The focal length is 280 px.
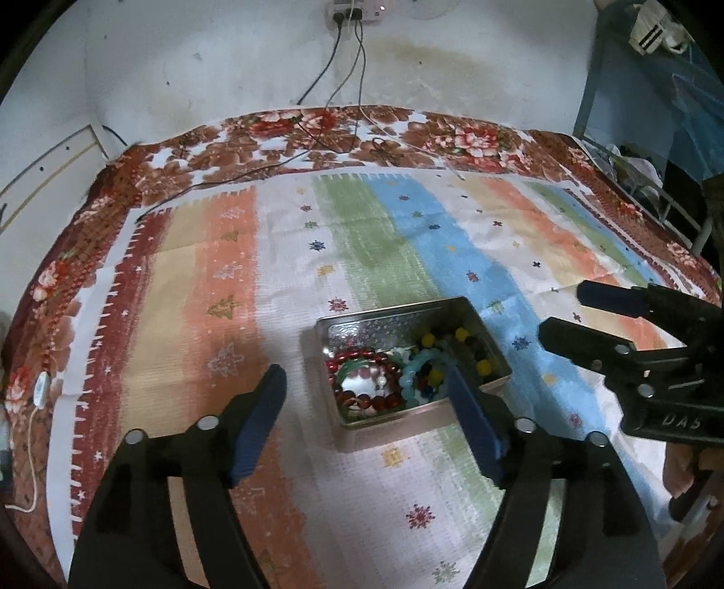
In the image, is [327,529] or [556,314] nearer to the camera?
[327,529]

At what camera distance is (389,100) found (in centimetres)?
79.7

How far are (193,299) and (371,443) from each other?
26.5 cm

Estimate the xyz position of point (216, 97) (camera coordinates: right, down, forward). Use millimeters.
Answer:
(-501, -670, 640)

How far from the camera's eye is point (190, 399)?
0.215 m

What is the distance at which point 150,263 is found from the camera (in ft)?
1.100

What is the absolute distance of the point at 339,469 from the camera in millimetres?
193

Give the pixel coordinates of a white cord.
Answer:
[39,389]

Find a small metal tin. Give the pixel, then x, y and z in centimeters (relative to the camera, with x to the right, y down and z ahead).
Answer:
(397,310), at (2.6, 0.9, 23.4)

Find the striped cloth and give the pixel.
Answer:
(407,235)

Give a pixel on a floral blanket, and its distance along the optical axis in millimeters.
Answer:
(316, 132), 713 millimeters

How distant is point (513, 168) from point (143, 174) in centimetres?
112.3

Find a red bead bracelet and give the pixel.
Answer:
(362,400)

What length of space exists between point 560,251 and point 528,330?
260mm

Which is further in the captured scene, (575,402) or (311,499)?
(575,402)

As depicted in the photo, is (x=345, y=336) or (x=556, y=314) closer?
(x=345, y=336)

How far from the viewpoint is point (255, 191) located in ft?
1.585

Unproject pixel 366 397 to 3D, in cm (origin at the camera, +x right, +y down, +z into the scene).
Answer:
(0.0, 8.2, 22.5)

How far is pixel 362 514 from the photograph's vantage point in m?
0.166

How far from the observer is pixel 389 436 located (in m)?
0.193

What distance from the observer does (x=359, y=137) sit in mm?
713

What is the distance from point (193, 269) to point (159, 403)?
0.645 feet

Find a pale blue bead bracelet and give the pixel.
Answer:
(413, 369)
